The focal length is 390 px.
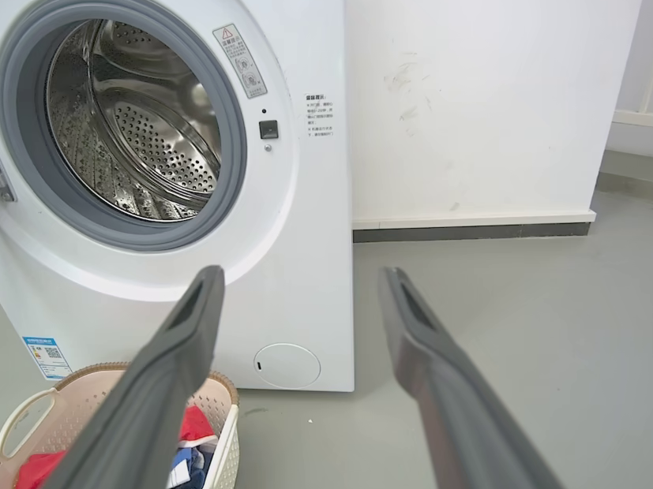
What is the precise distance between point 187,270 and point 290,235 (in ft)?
0.600

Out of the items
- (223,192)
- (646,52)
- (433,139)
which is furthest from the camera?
(646,52)

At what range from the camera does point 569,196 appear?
1.102 metres

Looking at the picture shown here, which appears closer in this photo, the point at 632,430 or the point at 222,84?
the point at 222,84

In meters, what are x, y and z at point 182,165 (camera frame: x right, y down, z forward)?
(-0.335, -0.186, 0.885)

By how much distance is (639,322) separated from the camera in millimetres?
834

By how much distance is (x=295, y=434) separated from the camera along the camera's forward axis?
2.098ft

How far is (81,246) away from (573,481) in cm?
80.5

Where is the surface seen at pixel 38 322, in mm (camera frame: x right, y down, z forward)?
(-510, 137, 637)

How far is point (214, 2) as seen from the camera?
1.351ft

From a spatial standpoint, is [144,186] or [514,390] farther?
[144,186]

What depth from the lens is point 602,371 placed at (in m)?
0.729

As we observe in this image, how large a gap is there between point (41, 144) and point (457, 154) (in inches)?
36.65

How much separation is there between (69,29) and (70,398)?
52.4 cm

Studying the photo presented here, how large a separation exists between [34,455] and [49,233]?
32.3cm

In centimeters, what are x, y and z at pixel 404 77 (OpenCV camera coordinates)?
(18.9, -41.0, 98.0)

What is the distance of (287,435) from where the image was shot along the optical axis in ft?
2.100

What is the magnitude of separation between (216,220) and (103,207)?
0.737ft

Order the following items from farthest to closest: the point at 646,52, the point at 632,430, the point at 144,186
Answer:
1. the point at 646,52
2. the point at 144,186
3. the point at 632,430

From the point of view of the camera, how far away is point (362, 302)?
0.936m

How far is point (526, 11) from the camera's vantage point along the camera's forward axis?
89.7cm

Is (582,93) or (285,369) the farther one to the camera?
(582,93)

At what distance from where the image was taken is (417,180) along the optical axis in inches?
43.36
